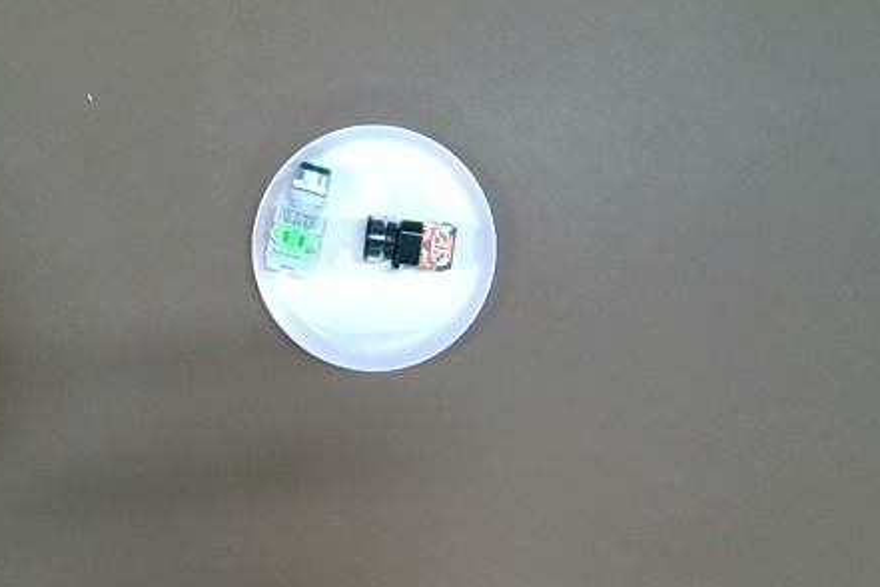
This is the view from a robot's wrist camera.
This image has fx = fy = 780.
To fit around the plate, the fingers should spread 7.3 inches.
